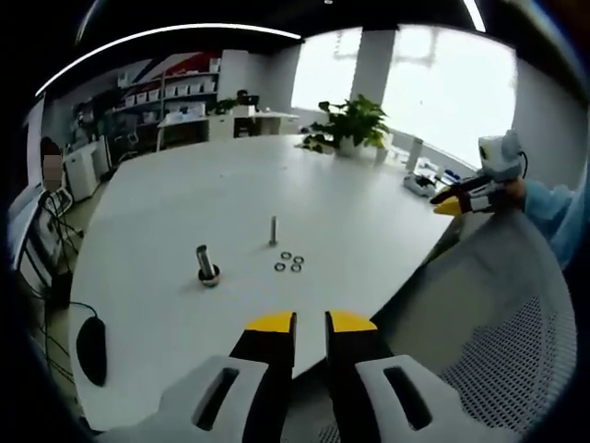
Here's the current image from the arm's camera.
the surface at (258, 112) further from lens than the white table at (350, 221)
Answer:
yes
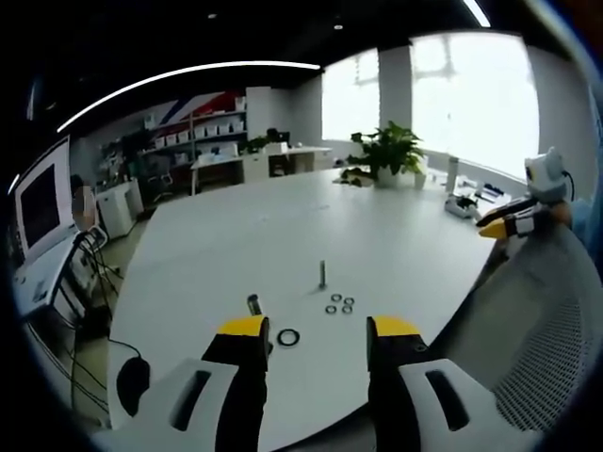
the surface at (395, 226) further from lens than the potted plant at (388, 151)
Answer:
no
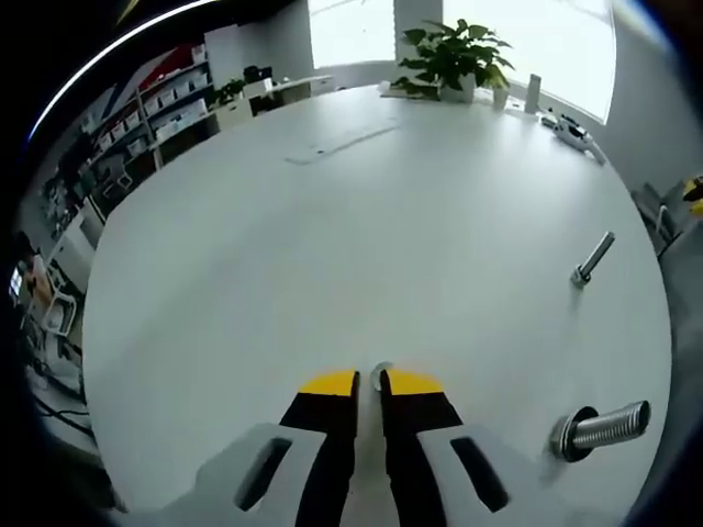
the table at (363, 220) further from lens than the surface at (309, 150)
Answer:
no
